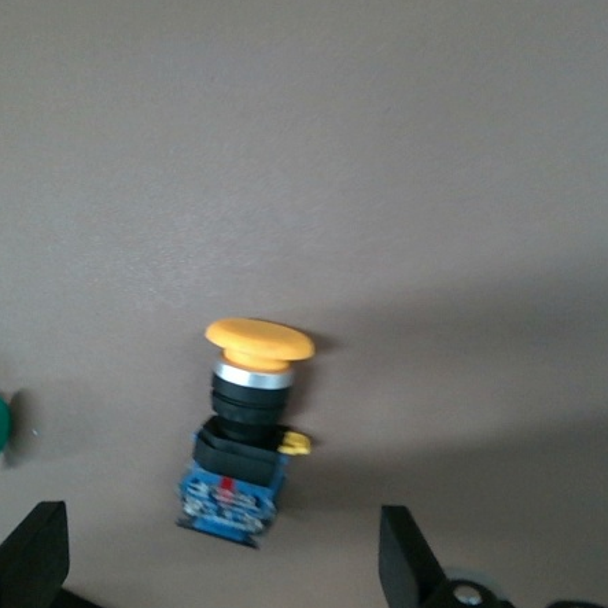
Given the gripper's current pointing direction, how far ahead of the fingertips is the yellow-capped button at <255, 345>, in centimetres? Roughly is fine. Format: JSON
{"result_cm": 3}
